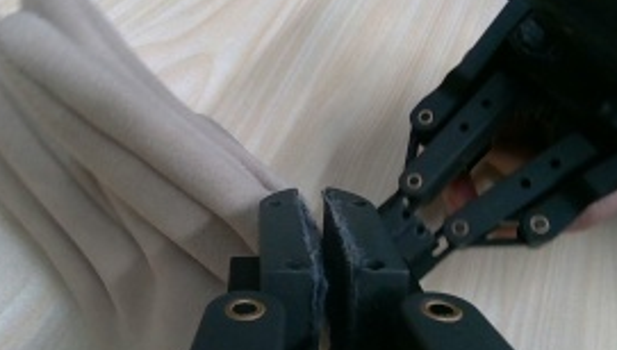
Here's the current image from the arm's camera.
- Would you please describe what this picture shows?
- Two black mechanical grippers are seen over a light wood-grain surface, with a draped beige fabric on the left and part of a person's hand partly hidden behind the gripper on the right.
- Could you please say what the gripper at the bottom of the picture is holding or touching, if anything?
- Its jaws do not appear to be holding anything between them, though beige fabric lies right beside them.
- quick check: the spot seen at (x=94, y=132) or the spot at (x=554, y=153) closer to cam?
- the spot seen at (x=94, y=132)
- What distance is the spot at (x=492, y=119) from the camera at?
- 0.168 m
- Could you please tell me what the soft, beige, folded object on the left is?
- It is a piece of beige cloth with several folds in it.
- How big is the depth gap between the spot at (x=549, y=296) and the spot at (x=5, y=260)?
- 0.085 m
